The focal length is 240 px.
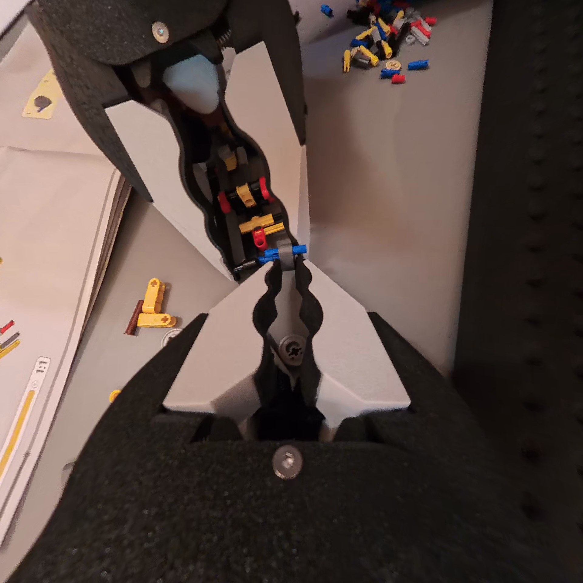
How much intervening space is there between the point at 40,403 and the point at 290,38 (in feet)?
0.776

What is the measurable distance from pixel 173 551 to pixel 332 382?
46mm

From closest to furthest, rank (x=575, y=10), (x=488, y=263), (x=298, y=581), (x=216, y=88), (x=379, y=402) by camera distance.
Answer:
1. (x=298, y=581)
2. (x=379, y=402)
3. (x=216, y=88)
4. (x=488, y=263)
5. (x=575, y=10)

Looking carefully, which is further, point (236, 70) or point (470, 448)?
point (236, 70)

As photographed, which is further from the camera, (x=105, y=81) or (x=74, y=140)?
(x=74, y=140)

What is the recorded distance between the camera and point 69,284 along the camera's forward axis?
0.166 meters

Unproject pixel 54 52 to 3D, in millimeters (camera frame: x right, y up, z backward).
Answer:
(-93, 93, -96)

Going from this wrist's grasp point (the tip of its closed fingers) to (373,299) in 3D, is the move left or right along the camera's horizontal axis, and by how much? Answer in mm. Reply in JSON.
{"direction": "right", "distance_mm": 53}

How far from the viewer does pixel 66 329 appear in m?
0.161

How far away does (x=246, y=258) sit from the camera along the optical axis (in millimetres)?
162

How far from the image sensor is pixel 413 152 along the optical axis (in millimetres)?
191

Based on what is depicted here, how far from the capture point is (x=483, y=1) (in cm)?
23.6

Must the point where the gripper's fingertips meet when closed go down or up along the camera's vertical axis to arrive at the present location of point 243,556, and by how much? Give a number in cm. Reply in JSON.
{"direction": "down", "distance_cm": 5.6}

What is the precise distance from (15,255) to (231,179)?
0.164 metres

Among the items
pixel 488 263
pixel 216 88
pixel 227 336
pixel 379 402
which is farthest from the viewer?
pixel 488 263

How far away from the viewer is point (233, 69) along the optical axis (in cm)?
10.2

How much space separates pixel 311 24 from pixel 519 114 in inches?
8.25

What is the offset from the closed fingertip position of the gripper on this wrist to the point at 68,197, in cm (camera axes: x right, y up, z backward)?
(-16.3, 5.5, -2.6)

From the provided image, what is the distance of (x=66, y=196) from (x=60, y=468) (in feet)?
0.588

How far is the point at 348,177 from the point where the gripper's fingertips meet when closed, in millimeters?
92

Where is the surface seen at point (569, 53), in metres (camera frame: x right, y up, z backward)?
(0.209, 0.179, -0.184)

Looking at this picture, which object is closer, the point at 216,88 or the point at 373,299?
the point at 216,88

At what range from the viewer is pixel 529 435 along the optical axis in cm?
11.5

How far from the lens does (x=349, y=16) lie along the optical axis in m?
0.237

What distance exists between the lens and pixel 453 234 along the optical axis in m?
0.169

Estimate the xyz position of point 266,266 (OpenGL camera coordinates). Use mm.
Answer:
(-13, 13, -126)

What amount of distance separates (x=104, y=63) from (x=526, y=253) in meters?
0.227
